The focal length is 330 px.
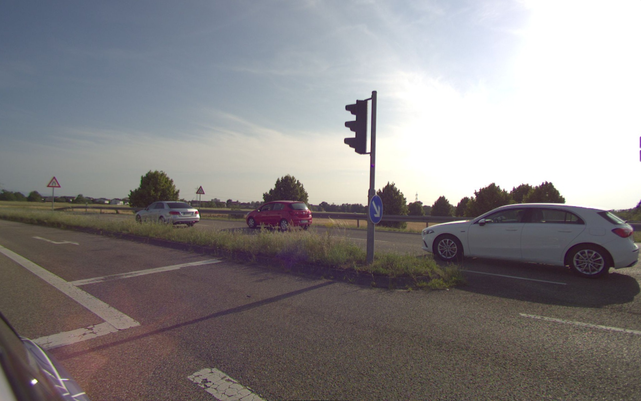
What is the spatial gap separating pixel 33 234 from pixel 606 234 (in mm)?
20342

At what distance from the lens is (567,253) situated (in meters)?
6.67

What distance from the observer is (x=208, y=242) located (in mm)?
10135

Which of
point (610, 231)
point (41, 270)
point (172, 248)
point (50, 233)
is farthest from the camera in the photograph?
point (50, 233)

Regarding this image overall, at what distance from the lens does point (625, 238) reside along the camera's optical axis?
6113 mm

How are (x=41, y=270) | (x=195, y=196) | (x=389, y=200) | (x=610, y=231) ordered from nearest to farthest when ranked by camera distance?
1. (x=610, y=231)
2. (x=41, y=270)
3. (x=195, y=196)
4. (x=389, y=200)

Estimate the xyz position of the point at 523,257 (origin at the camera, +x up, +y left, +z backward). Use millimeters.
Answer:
(-1213, -4503, -7198)

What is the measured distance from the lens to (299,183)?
37.0 m

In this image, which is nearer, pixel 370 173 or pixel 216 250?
pixel 370 173

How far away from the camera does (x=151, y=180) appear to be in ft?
134

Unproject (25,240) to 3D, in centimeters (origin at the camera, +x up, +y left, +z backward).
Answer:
(-154, 1133, -1300)

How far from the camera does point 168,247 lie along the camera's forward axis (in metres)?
10.7

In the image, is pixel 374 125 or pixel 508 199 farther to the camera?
pixel 508 199

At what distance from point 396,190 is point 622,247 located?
31431 mm

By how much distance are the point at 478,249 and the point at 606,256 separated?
224cm

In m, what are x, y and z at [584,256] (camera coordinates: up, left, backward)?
(-1.09, -5.25, -6.49)

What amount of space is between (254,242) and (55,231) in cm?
1413

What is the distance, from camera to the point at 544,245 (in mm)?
6914

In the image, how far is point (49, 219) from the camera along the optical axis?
20.7 m

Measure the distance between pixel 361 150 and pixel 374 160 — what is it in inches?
14.7

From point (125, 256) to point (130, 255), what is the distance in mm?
112

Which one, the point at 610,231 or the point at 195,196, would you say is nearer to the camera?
the point at 610,231

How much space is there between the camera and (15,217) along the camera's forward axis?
2542cm
